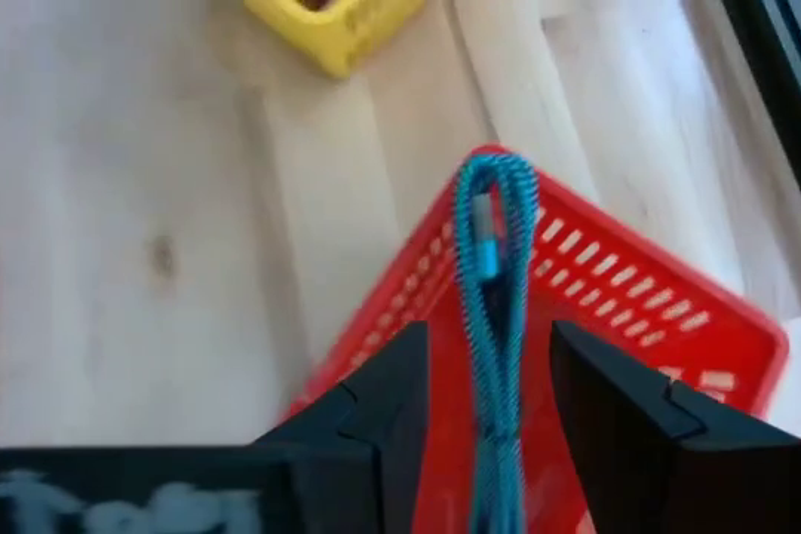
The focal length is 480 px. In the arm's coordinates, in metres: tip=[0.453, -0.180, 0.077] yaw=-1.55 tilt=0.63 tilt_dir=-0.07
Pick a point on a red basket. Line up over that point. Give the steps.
Red basket: at (610, 284)
Spot straight below the gripper: (491, 352)
Offset right in the picture: about 0.050 m
Offset up in the picture: about 0.029 m
Picture right, in the arm's axes = (cos(yaw), sin(yaw)) = (cos(-1.55), sin(-1.55)) = (0.021, -1.000)
Picture up, in the arm's axes = (-sin(yaw), cos(yaw)) = (1.000, 0.021)
Move = offset right * picture right + offset up * picture up = 0.050 * (0.021, -1.000) + 0.029 * (1.000, 0.021) = (0.030, -0.049) m
Goal = tip + move = (0.453, -0.180) + (0.030, -0.049) = (0.483, -0.229) m
Length of the move = sqrt(0.030^2 + (-0.049)^2) = 0.057 m
Lined up before the move (within 0.02 m)? 0.057 >= 0.02, so no
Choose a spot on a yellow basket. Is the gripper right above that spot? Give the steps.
Yellow basket: at (340, 31)
Spot straight below the gripper: (491, 352)
Offset right in the picture: about -0.048 m
Offset up in the picture: about 0.112 m
Picture right, in the arm's axes = (cos(yaw), sin(yaw)) = (cos(-1.55), sin(-1.55)) = (0.021, -1.000)
Picture up, in the arm's axes = (-sin(yaw), cos(yaw)) = (1.000, 0.021)
Move = offset right * picture right + offset up * picture up = -0.048 * (0.021, -1.000) + 0.112 * (1.000, 0.021) = (0.111, 0.050) m
Goal = tip + move = (0.453, -0.180) + (0.111, 0.050) = (0.564, -0.130) m
Length of the move = sqrt(0.111^2 + 0.050^2) = 0.122 m
Lined up (within 0.02 m)? 0.122 >= 0.02, so no
